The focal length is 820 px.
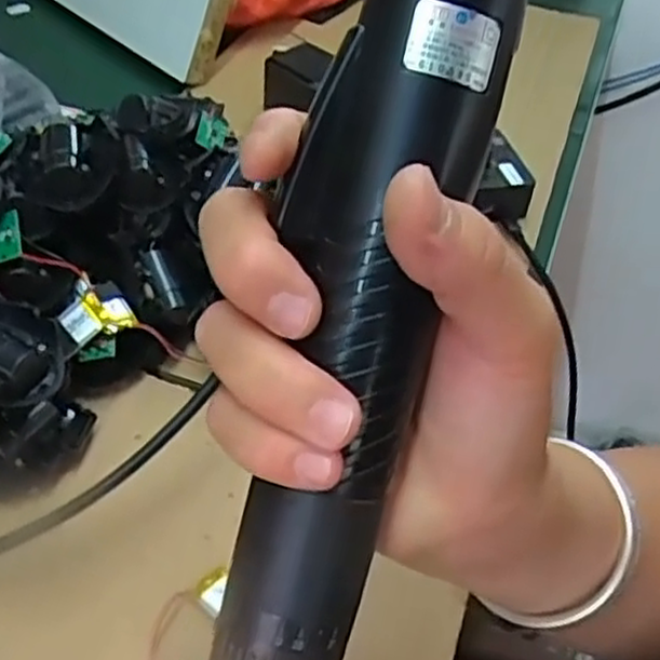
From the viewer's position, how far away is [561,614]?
279 millimetres

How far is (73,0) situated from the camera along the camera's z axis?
2.510ft

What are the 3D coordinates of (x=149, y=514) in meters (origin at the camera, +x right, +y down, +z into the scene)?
(-0.086, 0.088, 0.402)

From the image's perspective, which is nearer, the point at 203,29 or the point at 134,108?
the point at 134,108

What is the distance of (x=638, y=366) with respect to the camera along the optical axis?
115.0 centimetres

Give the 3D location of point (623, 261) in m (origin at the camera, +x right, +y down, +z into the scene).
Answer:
(0.392, -0.091, 1.077)

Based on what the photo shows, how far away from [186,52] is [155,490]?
1.368ft

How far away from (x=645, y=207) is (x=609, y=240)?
63 mm

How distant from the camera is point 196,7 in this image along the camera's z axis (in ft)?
2.187

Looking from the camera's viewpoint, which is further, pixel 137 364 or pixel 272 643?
pixel 137 364

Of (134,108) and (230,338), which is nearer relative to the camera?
(230,338)

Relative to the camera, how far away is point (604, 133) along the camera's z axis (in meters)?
0.939

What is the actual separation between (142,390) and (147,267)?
0.067 m

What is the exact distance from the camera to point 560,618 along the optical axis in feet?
0.915

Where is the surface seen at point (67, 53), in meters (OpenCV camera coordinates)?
(-0.245, -0.259, 0.760)

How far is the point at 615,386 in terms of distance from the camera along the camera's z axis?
116.7cm

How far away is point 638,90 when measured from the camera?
884 millimetres

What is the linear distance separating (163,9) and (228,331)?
0.590 metres

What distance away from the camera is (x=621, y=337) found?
3.713 ft

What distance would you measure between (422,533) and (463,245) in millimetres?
91

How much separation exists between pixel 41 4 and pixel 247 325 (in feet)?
2.274

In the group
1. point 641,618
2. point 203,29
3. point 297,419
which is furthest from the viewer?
point 203,29

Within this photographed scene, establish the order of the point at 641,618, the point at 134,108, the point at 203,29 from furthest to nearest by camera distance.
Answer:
the point at 203,29 → the point at 134,108 → the point at 641,618
